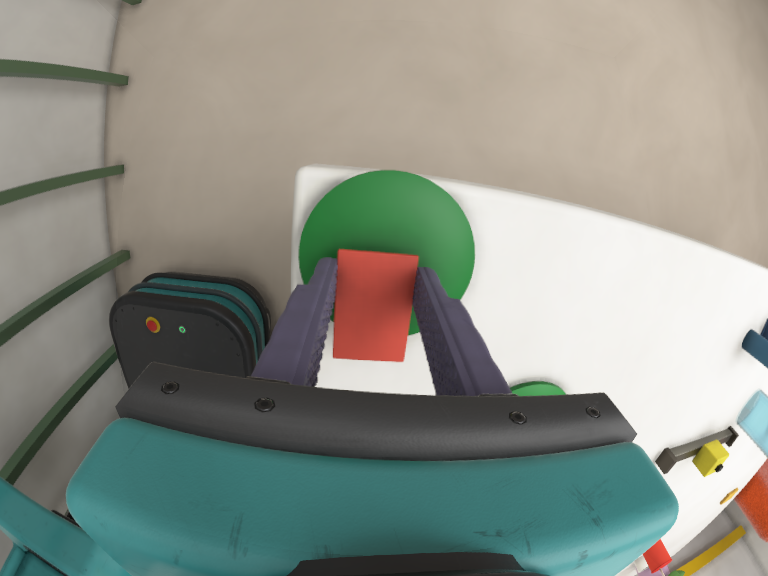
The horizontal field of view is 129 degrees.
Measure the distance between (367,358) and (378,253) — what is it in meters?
0.071

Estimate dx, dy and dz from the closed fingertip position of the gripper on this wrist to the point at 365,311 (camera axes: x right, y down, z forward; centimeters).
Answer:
(-0.6, 1.9, 0.2)

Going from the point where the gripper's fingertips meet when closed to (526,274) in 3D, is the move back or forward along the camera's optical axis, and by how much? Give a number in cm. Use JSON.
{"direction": "forward", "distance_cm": 3.8}

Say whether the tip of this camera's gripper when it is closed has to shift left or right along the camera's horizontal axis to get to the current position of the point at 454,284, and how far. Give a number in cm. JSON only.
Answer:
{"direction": "right", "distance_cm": 5.3}

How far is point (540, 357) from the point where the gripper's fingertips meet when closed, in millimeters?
174

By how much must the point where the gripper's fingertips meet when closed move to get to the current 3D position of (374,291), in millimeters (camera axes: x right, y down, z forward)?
(-1, 7, -2)

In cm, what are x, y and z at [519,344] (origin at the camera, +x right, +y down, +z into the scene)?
(11.5, 4.8, 27.1)

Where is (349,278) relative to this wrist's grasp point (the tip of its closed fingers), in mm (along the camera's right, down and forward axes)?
(-15, -1, -6)

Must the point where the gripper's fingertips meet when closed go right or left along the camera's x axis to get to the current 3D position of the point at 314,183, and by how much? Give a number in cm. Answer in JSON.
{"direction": "left", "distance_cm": 4.1}

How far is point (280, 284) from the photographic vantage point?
1.032 meters

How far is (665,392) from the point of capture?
1.040ft

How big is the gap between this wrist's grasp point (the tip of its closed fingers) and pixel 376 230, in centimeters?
3.2

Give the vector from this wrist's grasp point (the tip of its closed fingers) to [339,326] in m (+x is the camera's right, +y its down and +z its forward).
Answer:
(-0.023, 0.029, 0.005)

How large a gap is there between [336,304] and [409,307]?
45 millimetres

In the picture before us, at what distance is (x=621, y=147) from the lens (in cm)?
88.3

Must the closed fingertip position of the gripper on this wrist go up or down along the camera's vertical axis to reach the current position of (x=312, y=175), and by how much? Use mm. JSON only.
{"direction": "up", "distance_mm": 70}

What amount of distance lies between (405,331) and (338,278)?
5.5cm

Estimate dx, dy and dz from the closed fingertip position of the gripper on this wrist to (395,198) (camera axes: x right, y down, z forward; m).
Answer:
(0.012, -0.051, -0.003)

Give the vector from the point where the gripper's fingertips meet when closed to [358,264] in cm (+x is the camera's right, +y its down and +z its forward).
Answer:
(-1.0, -0.9, -0.8)

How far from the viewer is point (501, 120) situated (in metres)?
0.860
